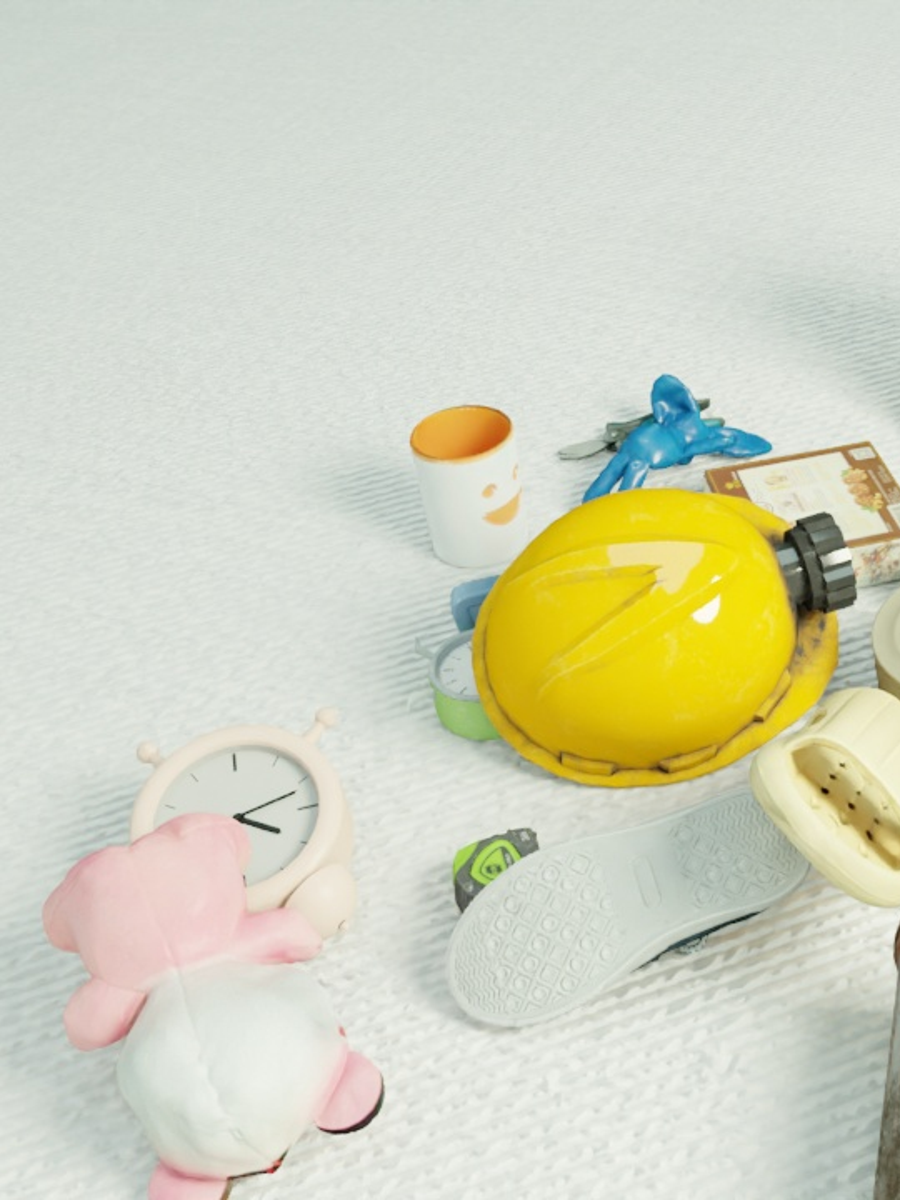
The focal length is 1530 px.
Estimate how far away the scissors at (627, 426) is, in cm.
135.3
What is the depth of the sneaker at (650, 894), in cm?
89.0
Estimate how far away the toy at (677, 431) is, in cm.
128.6
